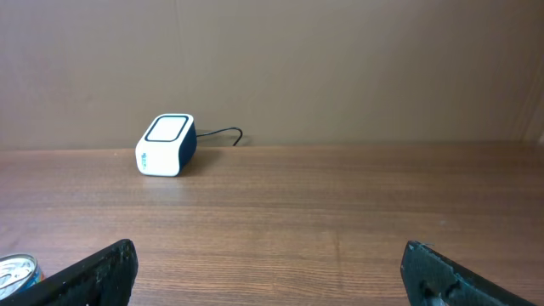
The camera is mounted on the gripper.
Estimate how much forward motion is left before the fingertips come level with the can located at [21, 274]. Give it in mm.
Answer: 136
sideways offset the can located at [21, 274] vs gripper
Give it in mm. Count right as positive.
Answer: -263
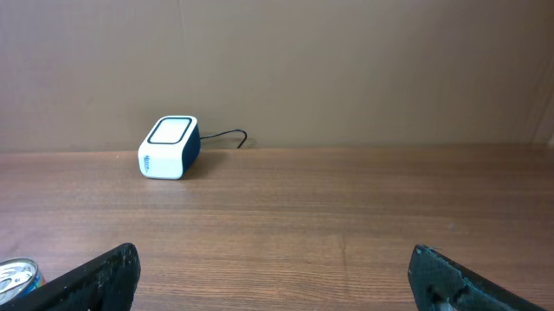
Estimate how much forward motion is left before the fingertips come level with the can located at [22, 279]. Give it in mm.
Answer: 136
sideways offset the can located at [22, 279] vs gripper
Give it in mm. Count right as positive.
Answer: -263
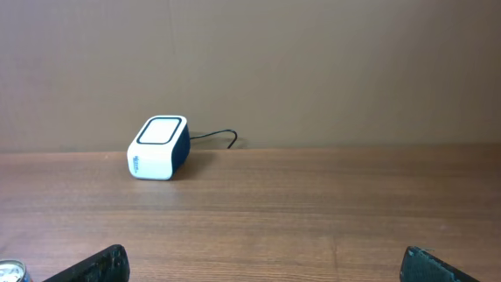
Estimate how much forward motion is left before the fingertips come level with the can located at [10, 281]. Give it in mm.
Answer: 135
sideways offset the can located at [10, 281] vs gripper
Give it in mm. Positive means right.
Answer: -262
